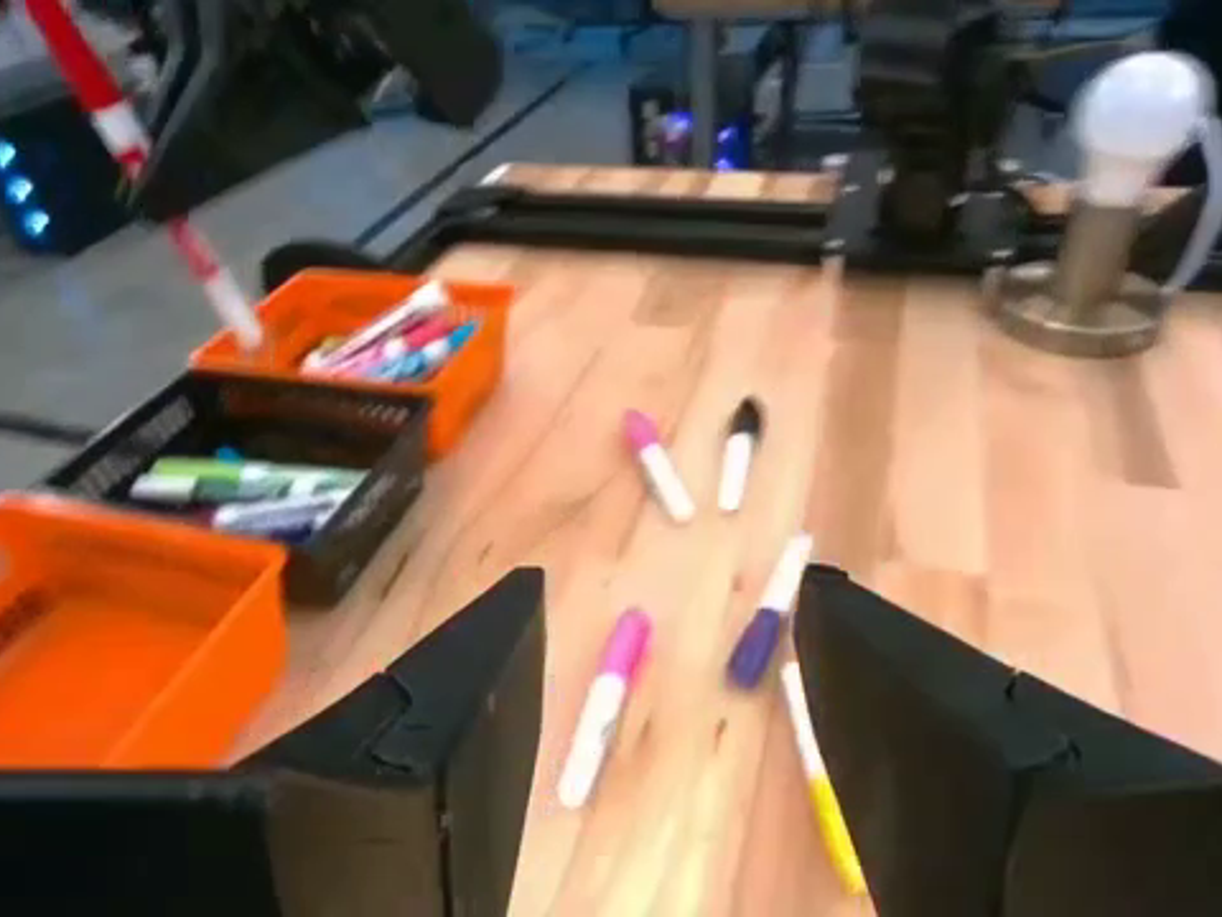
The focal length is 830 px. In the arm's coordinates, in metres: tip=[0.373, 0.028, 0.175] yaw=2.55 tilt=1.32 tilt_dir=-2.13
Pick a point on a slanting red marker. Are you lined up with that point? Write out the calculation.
Slanting red marker: pixel (115, 115)
Where the gripper would land if lowered straight down: below the image
Offset right in the image ≈ -0.162 m
Offset up in the image ≈ 0.197 m
Image right, in the arm's axes = (cos(yaw), sin(yaw)) = (cos(2.55), sin(2.55)) = (-0.830, 0.558)
Image up, in the arm's axes = (-sin(yaw), cos(yaw)) = (-0.558, -0.830)
Move = offset right × image right + offset up × image up = -0.162 × (-0.830, 0.558) + 0.197 × (-0.558, -0.830) = (0.025, -0.254) m
Goal = tip + move = (0.373, 0.028) + (0.025, -0.254) = (0.398, -0.226) m
Distance to move = √(0.025² + (-0.254)²) = 0.255 m
Lined up (within 0.02 m)? 0.255 ≥ 0.02, so no
